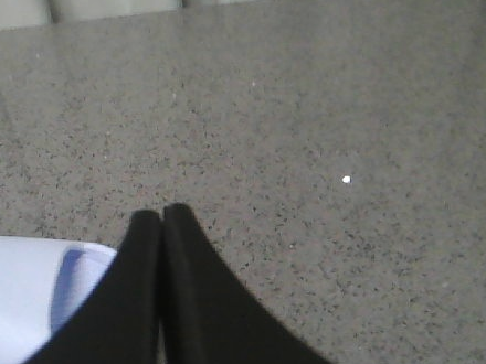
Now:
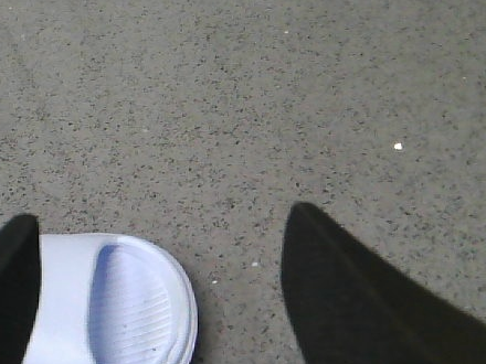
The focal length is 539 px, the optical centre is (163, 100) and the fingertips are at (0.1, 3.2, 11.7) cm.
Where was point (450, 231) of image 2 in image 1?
[388, 251]
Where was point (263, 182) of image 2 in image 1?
[223, 206]
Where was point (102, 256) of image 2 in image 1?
[67, 260]
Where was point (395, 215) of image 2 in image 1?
[341, 237]
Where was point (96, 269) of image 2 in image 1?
[61, 270]
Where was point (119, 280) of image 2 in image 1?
[84, 282]
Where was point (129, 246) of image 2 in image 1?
[95, 252]
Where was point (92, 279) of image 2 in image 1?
[56, 277]
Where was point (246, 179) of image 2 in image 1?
[208, 203]
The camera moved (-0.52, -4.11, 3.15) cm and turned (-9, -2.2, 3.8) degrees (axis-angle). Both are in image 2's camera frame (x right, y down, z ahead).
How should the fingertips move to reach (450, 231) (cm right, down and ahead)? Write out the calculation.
In image 1: (388, 251)
Lens distortion: small
Corrected for the turn = (388, 251) rotated by (9, 2.2, -3.8) degrees = (412, 149)
Disparity in y = 149 - 231 = -82 px
Pixels from centre = 149 - 100 = 49 px
Depth = (focal length * move down - pixels from centre * move ahead) / disparity = (539 * (-4.11) - 49 * 3.15) / (-82) = (-2215.29 - 154.35) / (-82) = -2369.64 / (-82) = 28.9 cm
Right of the camera ~ 15.2 cm
Down from the camera ~ 6.9 cm
Offset = (right, down, depth) - fingertips = (15.2, 6.9, 28.9) - (0.1, 3.2, 11.7) = (15.1, 3.7, 17.2) cm
Between the fingers? no
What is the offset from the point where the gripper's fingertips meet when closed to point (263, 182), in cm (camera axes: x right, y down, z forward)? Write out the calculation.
In image 1: (223, 206)
Lens distortion: small
Corrected for the turn = (223, 206) rotated by (9, 2.2, -3.8) degrees = (247, 116)
Disparity in y = 116 - 182 = -66 px
Pixels from centre = 116 - 100 = 16 px
Depth = (focal length * move down - pixels from centre * move ahead) / disparity = (539 * (-4.11) - 16 * 3.15) / (-66) = (-2215.29 - 50.4) / (-66) = -2265.69 / (-66) = 34.3 cm
Right of the camera = (x - centre x) * depth / focal length = (263 - 163) * 34.3 / 539 = 6.4 cm
Down from the camera = (y - centre y) * depth / focal length = (182 - 100) * 34.3 / 539 = 5.2 cm
Offset = (right, down, depth) - fingertips = (6.4, 5.2, 34.3) - (0.1, 3.2, 11.7) = (6.3, 2.0, 22.6) cm
Between the fingers? no
